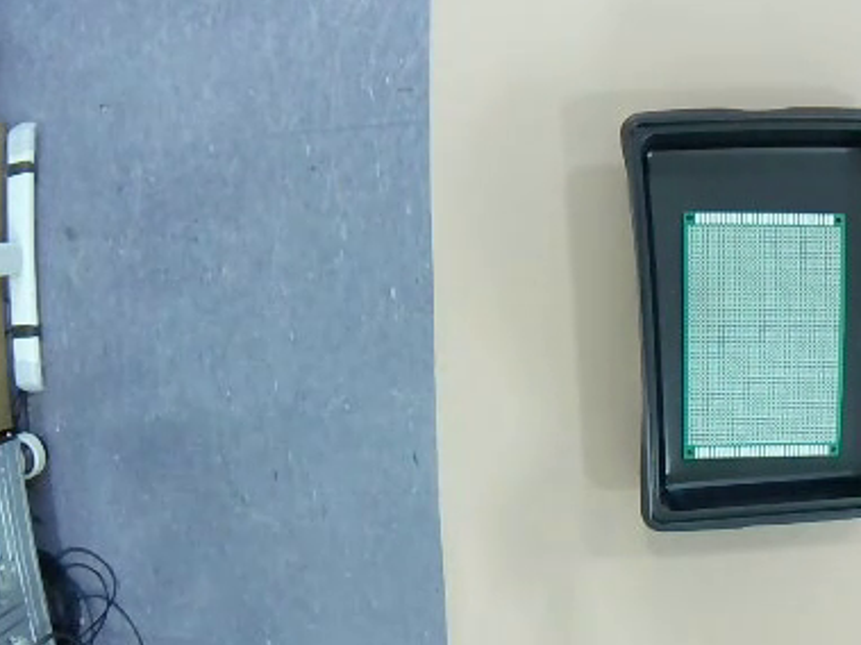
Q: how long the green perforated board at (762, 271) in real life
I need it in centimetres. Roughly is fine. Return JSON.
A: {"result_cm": 12}
